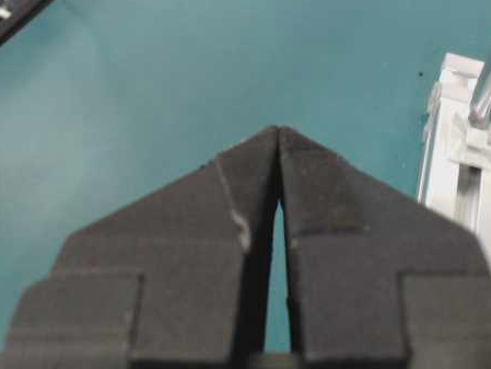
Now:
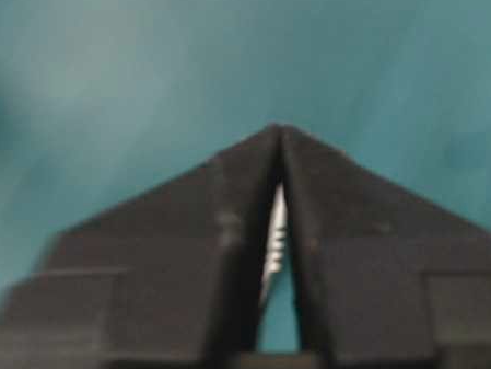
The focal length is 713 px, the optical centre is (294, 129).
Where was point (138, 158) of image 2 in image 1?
[75, 203]
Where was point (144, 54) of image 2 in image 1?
[87, 130]
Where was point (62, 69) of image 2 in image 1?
[16, 140]
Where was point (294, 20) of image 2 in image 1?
[213, 108]
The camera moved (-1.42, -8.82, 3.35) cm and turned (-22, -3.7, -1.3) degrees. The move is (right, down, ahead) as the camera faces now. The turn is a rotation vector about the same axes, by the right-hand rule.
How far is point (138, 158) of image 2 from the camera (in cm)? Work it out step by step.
In image 1: (75, 203)
Lens distortion: small
With the camera's turn undone = (75, 203) rotated by (22, 3.7, 1.3) degrees = (120, -80)
Parallax in y = -80 - 158 = -238 px
Pixels from centre = -80 - 129 = -209 px
Depth = (focal length * move down - pixels from centre * move ahead) / parallax = (713 * (-8.82) - (-209) * 3.35) / (-238) = (-6288.66 - (-700.15)) / (-238) = -5588.51 / (-238) = 23.5 cm
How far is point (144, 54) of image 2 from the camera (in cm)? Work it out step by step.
In image 1: (87, 130)
Lens distortion: small
With the camera's turn undone = (87, 130) rotated by (22, 3.7, 1.3) degrees = (126, -160)
Parallax in y = -160 - 54 = -214 px
Pixels from centre = -160 - 129 = -289 px
Depth = (focal length * move down - pixels from centre * move ahead) / parallax = (713 * (-8.82) - (-289) * 3.35) / (-214) = (-6288.66 - (-968.15)) / (-214) = -5320.51 / (-214) = 24.9 cm
